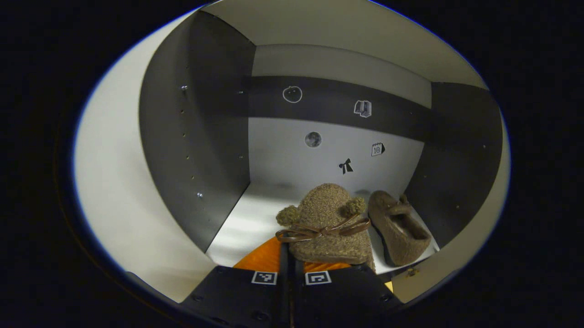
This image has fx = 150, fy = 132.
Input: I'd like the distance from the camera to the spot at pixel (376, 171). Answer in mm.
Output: 362 millimetres
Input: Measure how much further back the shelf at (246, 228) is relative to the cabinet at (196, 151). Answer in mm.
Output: 100 millimetres
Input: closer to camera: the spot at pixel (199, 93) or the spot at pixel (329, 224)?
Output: the spot at pixel (329, 224)
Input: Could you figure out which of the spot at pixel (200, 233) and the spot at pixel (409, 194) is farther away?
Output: the spot at pixel (409, 194)
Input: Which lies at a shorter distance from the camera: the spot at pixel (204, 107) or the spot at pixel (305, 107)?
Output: the spot at pixel (204, 107)
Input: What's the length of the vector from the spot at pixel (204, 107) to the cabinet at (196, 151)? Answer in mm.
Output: 66 millimetres
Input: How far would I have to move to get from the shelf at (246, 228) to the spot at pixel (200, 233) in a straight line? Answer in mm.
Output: 107 millimetres
